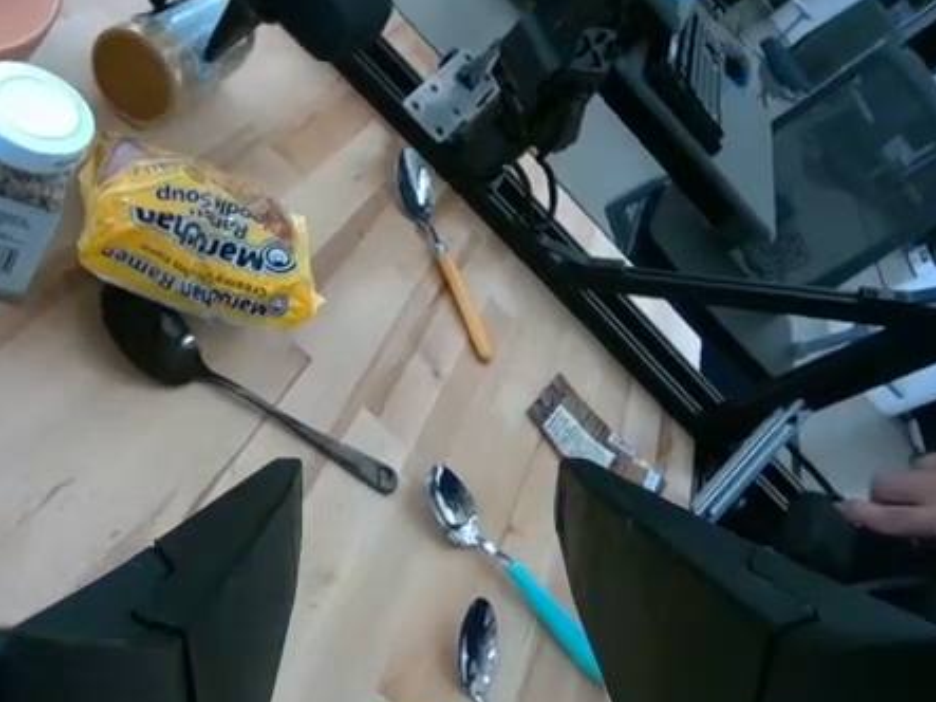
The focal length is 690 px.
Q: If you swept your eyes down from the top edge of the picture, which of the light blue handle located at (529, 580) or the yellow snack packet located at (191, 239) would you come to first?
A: The yellow snack packet
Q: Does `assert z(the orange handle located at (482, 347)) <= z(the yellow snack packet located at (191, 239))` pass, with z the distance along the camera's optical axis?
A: No
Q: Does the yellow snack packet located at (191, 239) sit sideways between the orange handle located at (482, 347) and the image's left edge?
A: Yes
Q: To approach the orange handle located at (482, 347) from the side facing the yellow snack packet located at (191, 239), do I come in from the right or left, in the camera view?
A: Left
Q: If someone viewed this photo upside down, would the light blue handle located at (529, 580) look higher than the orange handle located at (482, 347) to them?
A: Yes
